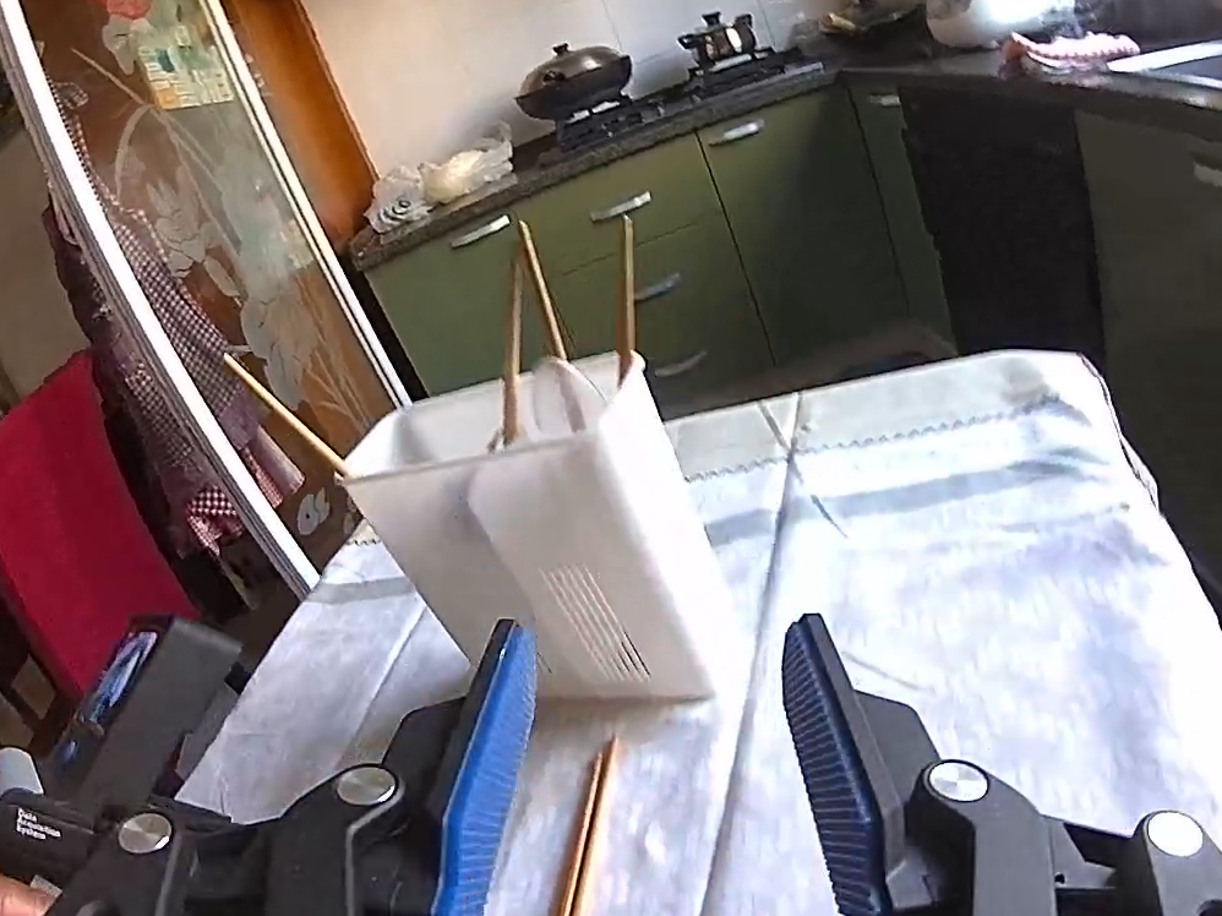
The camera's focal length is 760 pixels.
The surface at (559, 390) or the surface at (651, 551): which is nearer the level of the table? The surface at (651, 551)
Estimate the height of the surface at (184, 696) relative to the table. Roughly 157 mm
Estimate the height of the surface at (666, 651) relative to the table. Roughly 38 mm
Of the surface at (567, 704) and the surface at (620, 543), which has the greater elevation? The surface at (620, 543)
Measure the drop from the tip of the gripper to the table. Roughly 180 mm
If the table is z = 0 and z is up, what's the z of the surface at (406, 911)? Roughly 214 mm
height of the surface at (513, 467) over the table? Roughly 150 mm
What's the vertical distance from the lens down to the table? Roughly 273 mm
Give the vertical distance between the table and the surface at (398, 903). Roughly 214 mm
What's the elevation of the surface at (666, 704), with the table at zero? Roughly 0 mm
